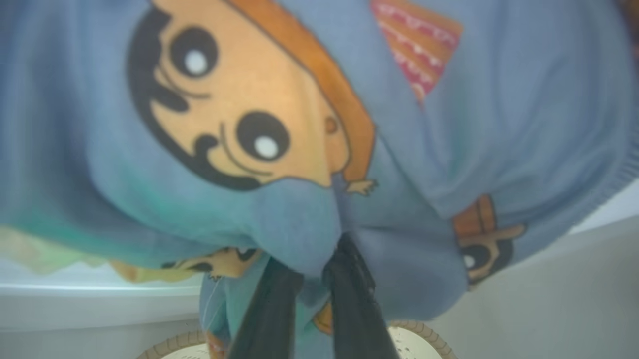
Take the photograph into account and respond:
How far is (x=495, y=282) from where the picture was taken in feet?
1.22

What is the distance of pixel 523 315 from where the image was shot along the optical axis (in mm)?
350

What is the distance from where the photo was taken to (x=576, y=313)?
1.196ft

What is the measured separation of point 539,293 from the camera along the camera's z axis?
37.4 cm

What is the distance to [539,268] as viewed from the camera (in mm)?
399

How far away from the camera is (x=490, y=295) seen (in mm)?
359

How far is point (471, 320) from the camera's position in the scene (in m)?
0.34

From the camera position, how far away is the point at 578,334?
34.6 centimetres

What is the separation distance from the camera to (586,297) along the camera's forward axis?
38.3 cm
